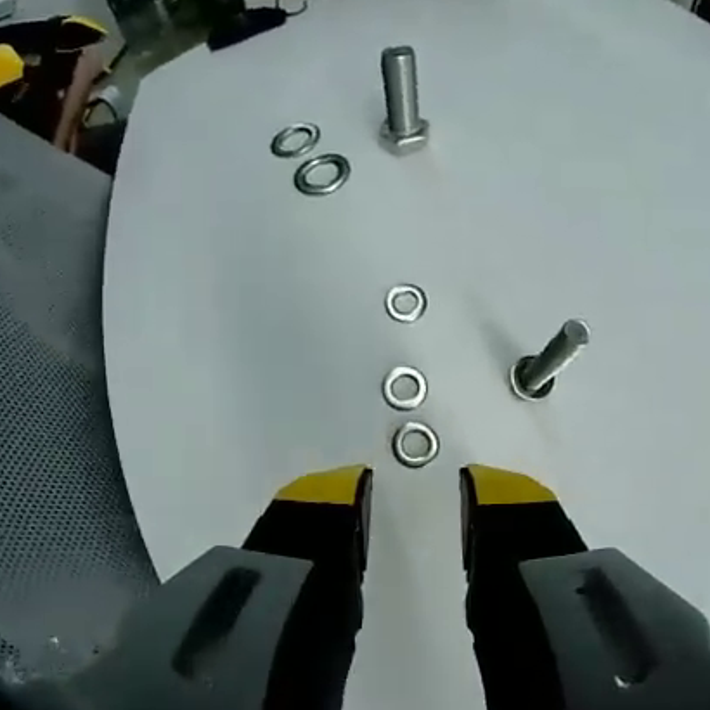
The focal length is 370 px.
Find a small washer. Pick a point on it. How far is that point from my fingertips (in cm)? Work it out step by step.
Where the fingertips would meet: at (431, 456), depth ~ 12.8 cm
Small washer: at (413, 461), depth ~ 14.2 cm
Forward = object depth - fingertip depth = 14.2 - 12.8 = 1.4 cm
Right of the fingertips ~ -0.6 cm
Down from the fingertips ~ 0.9 cm
Total distance = sqrt(forward**2 + right**2 + down**2) = sqrt(1.4**2 + (-0.6)**2 + 0.9**2) = 1.8 cm
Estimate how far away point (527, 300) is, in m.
0.17
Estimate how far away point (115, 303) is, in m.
0.19
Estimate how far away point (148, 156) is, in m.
0.26
